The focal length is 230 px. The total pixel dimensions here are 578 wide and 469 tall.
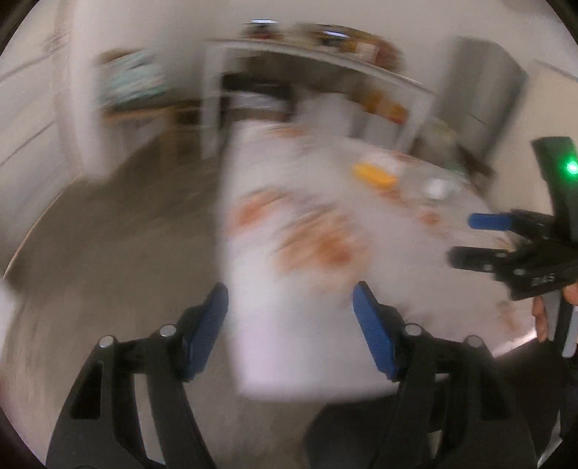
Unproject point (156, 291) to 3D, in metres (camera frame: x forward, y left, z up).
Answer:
(0.642, 0.436, -0.190)

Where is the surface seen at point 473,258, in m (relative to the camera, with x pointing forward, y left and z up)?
(0.127, -0.135, -0.018)

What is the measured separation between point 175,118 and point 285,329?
1829 millimetres

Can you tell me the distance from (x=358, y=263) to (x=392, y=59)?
1568 mm

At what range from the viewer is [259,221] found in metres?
0.29

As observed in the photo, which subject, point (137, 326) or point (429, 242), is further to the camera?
point (137, 326)

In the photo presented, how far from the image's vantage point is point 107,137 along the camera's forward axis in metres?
0.83

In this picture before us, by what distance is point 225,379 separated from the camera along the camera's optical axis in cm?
50.8

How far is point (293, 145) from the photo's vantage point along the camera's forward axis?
1.464 ft

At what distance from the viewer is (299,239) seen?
264 millimetres

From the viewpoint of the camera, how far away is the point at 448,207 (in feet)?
1.36

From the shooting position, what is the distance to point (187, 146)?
52.82 inches

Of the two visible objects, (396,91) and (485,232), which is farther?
(396,91)

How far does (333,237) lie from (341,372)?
0.514ft

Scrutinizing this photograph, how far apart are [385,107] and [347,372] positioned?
215.3 cm

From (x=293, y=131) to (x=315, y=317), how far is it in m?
0.45

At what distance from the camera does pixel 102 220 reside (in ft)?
2.57

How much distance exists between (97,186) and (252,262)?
1263 mm

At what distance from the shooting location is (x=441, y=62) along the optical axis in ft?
4.61

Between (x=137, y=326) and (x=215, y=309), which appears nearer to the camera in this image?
(x=215, y=309)

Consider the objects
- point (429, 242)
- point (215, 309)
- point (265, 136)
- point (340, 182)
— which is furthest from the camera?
point (265, 136)

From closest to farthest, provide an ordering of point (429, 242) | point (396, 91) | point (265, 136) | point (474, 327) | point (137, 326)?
point (474, 327)
point (429, 242)
point (265, 136)
point (137, 326)
point (396, 91)

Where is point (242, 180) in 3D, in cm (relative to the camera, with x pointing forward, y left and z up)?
(38.7, 8.2, 9.5)
